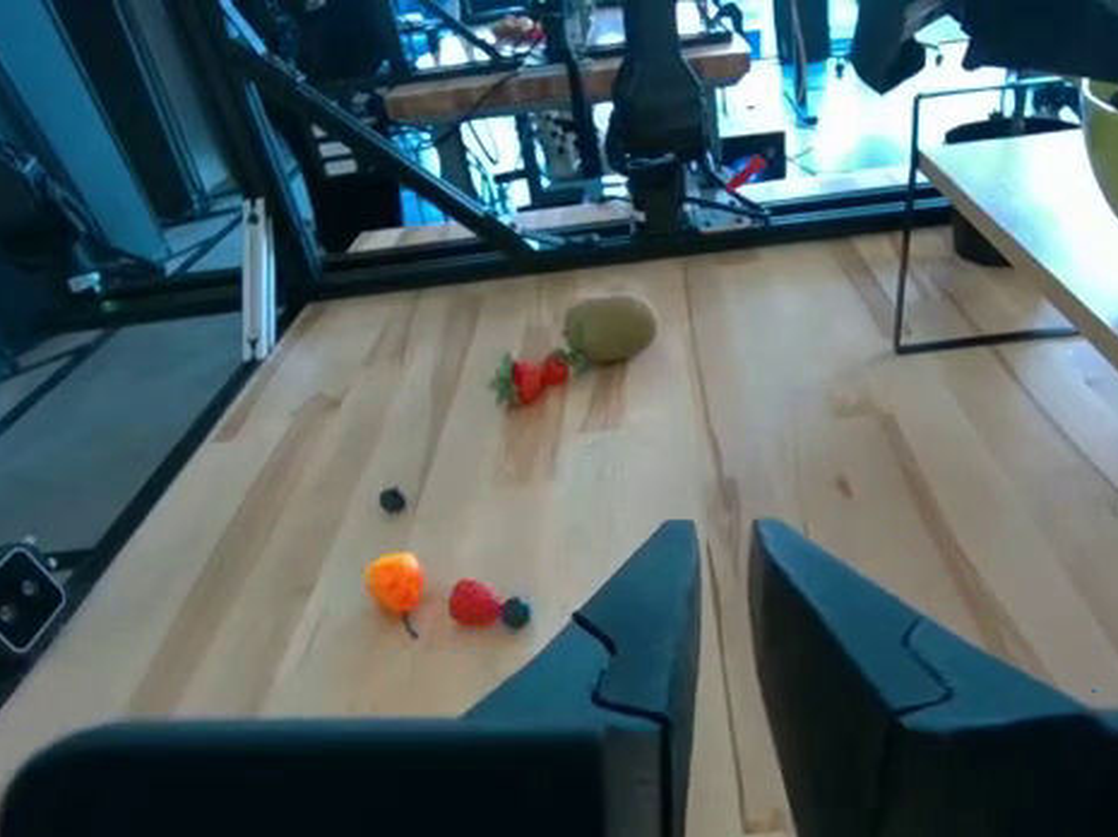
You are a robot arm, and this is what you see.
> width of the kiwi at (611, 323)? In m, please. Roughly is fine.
~0.05 meters
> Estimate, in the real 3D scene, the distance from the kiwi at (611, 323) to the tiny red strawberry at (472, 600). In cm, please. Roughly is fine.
~27 centimeters
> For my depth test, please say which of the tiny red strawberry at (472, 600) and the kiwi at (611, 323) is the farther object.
the kiwi
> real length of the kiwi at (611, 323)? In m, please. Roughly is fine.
~0.07 meters
